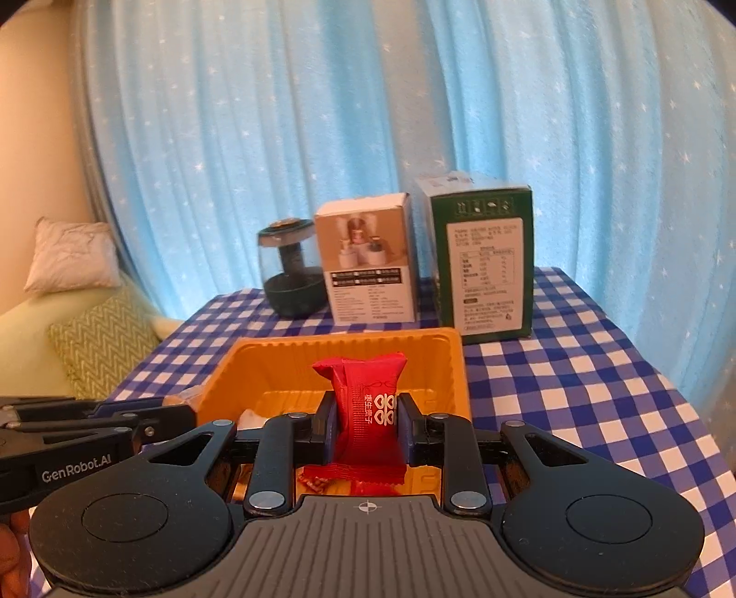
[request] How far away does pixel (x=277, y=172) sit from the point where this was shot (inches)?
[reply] Approx. 32 in
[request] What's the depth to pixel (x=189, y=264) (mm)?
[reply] Approx. 1160 mm
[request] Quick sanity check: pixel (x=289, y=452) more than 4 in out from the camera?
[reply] Nope
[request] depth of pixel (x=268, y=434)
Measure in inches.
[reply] Approx. 3 in
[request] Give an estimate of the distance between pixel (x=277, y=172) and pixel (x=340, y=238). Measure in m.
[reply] Approx. 0.45 m
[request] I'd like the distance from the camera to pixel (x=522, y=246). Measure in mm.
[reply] Approx. 386 mm
